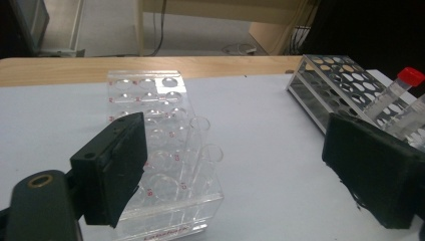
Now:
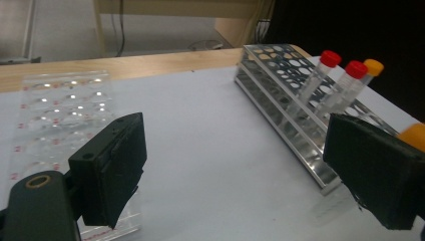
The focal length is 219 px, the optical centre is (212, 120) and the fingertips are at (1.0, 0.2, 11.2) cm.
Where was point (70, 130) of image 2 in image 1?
[152, 127]
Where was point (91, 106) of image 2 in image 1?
[167, 105]
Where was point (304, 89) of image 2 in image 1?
[371, 106]
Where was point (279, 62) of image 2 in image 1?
[341, 75]
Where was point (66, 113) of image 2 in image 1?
[146, 111]
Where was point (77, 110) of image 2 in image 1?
[155, 108]
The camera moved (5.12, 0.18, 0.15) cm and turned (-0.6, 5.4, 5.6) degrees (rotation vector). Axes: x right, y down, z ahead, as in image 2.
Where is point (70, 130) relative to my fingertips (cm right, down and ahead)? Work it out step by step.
In image 1: (152, 127)
Lens distortion: small
With the camera's turn undone = (152, 127) rotated by (0.6, -5.4, -5.6) degrees = (130, 132)
Disparity in x = 130 − 70 = 60 px
Pixels from centre = 130 − 212 = -82 px
Depth = (focal length × move right − pixels from centre × move ahead) ÷ disparity = (219 × 5.12 − (-82) × 0.15) ÷ 60 = (1121.28 − (-12.3)) ÷ 60 = 1133.58 ÷ 60 = 18.9 cm
Right of the camera = (x − centre x) × depth ÷ focal length = (70 − 212) × 18.9 ÷ 219 = -12.3 cm
Down from the camera = (y − centre y) × depth ÷ focal length = (130 − 120) × 18.9 ÷ 219 = 0.9 cm
From the fingertips = (right, down, depth) − fingertips = (-12.3, 0.9, 18.9) − (1.0, 0.2, 11.2) = (-13.3, 0.7, 7.7) cm
Between the fingers? no
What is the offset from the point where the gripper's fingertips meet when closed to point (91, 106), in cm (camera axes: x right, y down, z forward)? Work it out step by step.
In image 1: (167, 105)
Lens distortion: small
With the camera's turn undone = (167, 105) rotated by (0.6, -5.4, -5.6) degrees = (144, 108)
Disparity in x = 144 − 91 = 53 px
Pixels from centre = 144 − 212 = -68 px
Depth = (focal length × move right − pixels from centre × move ahead) ÷ disparity = (219 × 5.12 − (-68) × 0.15) ÷ 53 = (1121.28 − (-10.2)) ÷ 53 = 1131.48 ÷ 53 = 21.3 cm
Right of the camera = (x − centre x) × depth ÷ focal length = (91 − 212) × 21.3 ÷ 219 = -11.8 cm
Down from the camera = (y − centre y) × depth ÷ focal length = (106 − 120) × 21.3 ÷ 219 = -1.4 cm
From the fingertips = (right, down, depth) − fingertips = (-11.8, -1.4, 21.3) − (1.0, 0.2, 11.2) = (-12.8, -1.6, 10.1) cm
Between the fingers? no
